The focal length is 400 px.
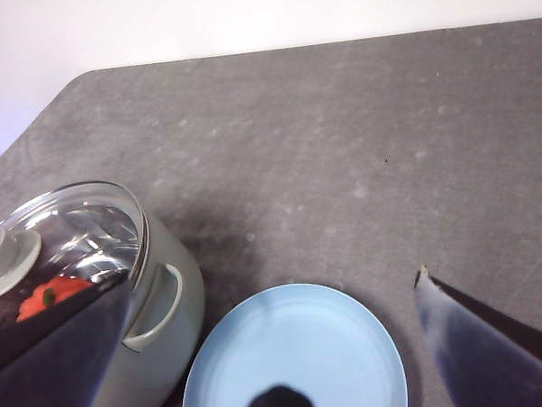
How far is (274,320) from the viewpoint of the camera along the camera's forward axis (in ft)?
1.367

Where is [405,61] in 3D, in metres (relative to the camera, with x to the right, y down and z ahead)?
(0.205, -0.216, 0.619)

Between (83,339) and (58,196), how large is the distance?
0.413m

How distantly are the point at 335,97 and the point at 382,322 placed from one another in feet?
1.186

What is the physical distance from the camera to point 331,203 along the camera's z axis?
0.496m

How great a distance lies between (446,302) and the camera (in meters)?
0.093

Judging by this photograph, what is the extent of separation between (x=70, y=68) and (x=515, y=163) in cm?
98.5

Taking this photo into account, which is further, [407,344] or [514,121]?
[514,121]

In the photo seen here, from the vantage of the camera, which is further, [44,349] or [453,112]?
[453,112]

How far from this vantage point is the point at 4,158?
0.845 m

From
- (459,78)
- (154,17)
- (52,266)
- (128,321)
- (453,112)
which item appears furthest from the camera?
(154,17)

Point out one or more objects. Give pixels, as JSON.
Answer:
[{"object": "blue plate", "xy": [295, 357]}]

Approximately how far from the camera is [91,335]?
0.284 ft

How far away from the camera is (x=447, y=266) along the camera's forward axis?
39.9cm

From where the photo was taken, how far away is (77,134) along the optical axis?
806 mm

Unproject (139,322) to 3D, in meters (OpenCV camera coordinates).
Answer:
(-0.106, 0.096, 0.330)

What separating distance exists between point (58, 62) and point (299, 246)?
0.859 meters

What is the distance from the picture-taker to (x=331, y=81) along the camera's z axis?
64.9 cm
